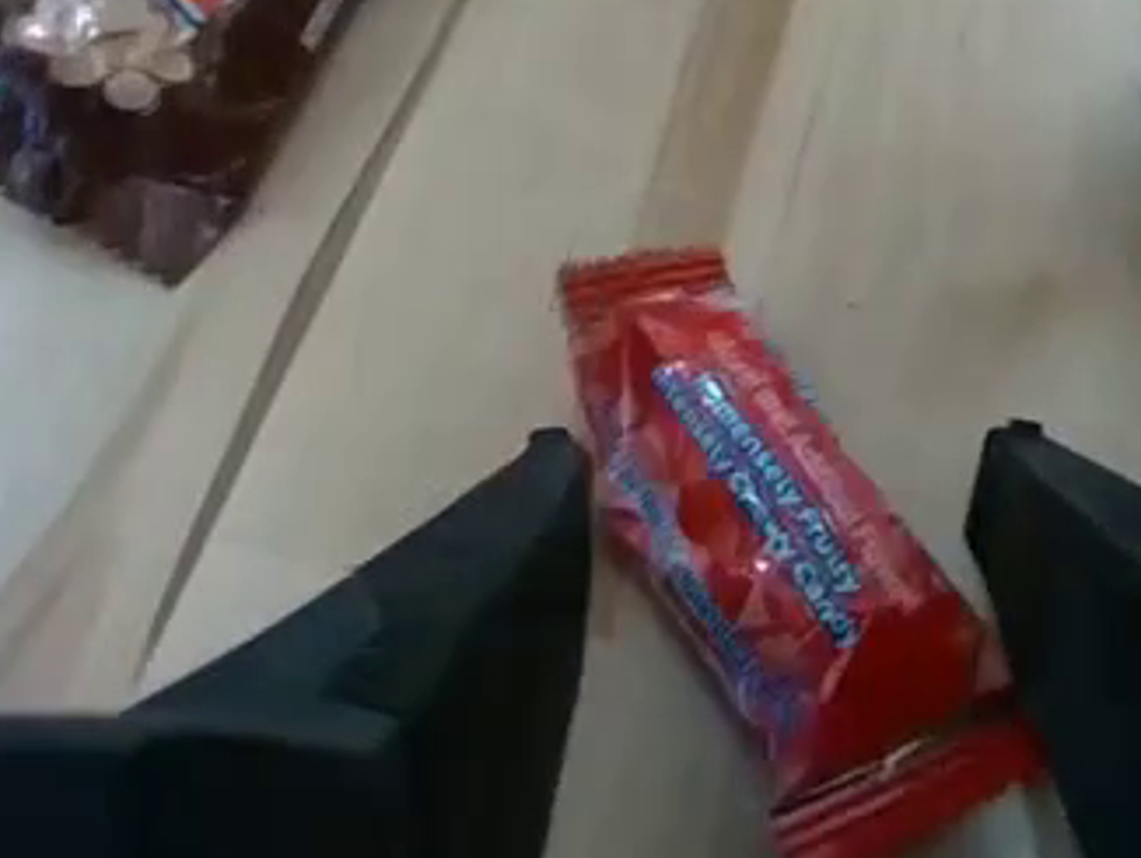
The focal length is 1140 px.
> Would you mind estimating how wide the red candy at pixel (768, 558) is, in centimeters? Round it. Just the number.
2
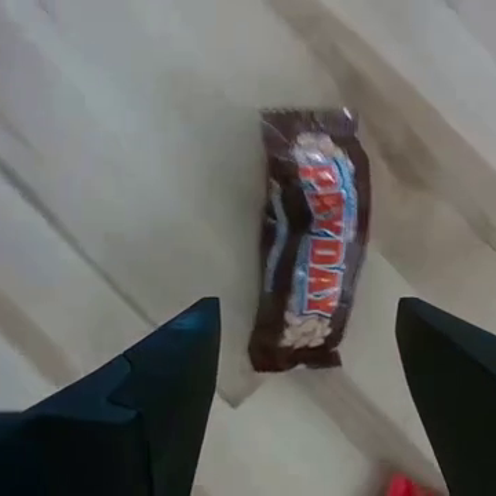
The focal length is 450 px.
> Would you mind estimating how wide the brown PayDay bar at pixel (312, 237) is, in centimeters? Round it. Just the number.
4
